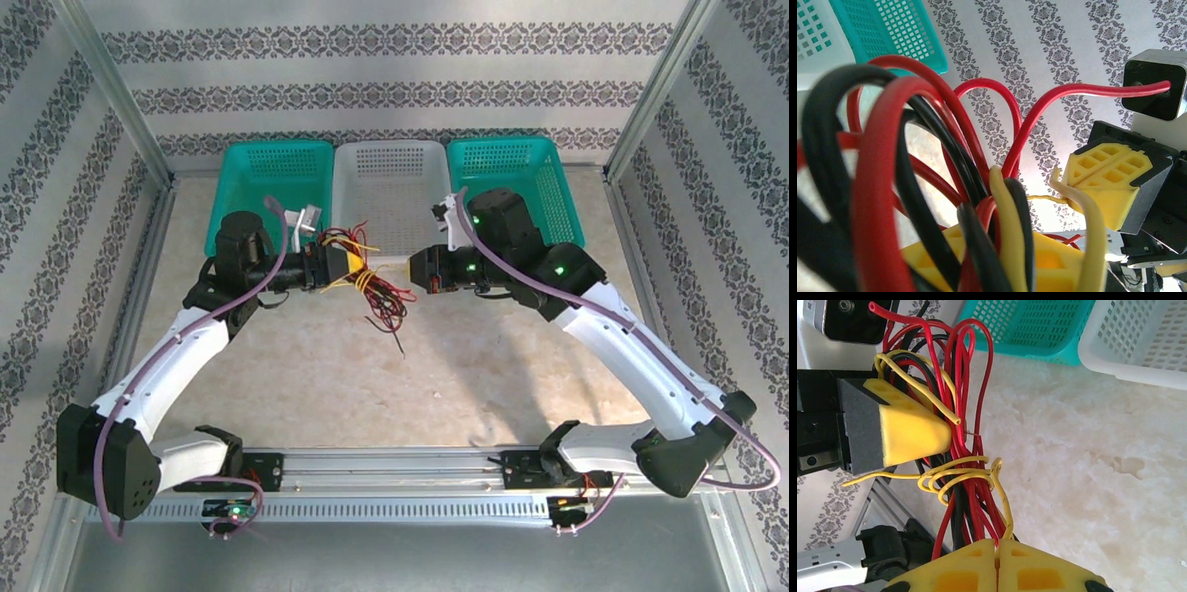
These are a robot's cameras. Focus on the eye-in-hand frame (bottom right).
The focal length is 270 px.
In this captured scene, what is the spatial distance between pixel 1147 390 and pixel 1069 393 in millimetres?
118

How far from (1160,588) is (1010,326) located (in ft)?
1.69

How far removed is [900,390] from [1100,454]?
311 mm

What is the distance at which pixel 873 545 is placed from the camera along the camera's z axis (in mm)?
442

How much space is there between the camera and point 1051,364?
48.7cm

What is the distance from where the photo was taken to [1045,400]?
475 mm

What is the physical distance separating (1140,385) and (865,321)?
359mm

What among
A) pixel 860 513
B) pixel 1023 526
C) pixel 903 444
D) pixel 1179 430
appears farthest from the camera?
pixel 860 513

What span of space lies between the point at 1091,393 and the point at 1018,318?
25.0 cm

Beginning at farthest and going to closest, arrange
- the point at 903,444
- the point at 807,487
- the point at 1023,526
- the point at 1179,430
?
the point at 807,487, the point at 1023,526, the point at 1179,430, the point at 903,444

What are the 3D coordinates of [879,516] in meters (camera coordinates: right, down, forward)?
(-0.297, 0.187, 0.704)

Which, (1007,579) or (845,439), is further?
(845,439)

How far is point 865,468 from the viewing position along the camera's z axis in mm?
160

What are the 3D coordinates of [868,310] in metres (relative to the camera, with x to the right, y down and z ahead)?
(-0.077, -0.085, 0.169)

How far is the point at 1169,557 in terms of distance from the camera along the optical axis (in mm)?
308

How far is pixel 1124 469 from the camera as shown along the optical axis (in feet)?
1.20

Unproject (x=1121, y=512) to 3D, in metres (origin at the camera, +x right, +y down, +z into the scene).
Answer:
(0.172, 0.088, 0.353)

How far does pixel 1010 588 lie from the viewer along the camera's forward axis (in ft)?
0.20

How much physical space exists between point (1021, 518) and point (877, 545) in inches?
9.65

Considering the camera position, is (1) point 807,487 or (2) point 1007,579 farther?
(1) point 807,487

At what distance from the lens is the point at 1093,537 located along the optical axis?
36.6 centimetres

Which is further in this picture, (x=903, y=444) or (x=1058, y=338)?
(x=1058, y=338)

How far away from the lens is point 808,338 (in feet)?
0.54
